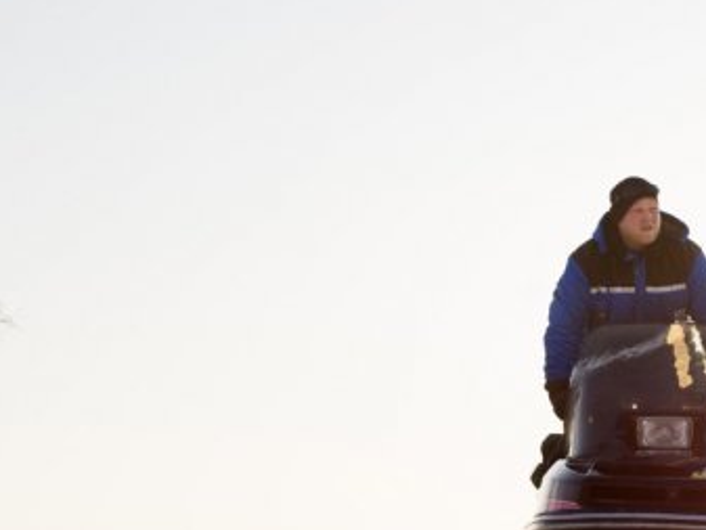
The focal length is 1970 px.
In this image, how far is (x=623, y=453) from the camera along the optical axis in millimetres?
11579

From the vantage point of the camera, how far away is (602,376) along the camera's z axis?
1181cm

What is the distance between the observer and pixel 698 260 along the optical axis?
41.1 feet

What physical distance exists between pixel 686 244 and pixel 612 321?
68 cm

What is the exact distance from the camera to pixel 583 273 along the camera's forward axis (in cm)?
1245

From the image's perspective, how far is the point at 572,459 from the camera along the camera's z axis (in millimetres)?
11768

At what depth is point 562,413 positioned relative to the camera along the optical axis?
40.2 ft

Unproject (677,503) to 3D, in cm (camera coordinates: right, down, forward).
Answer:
(185, 136, 1135)

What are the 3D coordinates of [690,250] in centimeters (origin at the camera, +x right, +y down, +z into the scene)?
(211, -9, 1251)

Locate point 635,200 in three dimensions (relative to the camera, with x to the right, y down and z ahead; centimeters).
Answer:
(172, -40, 1215)

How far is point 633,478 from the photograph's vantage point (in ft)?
37.4

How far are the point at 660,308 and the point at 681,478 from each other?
139cm

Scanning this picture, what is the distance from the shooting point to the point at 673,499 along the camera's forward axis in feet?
37.2

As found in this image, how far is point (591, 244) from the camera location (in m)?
12.5
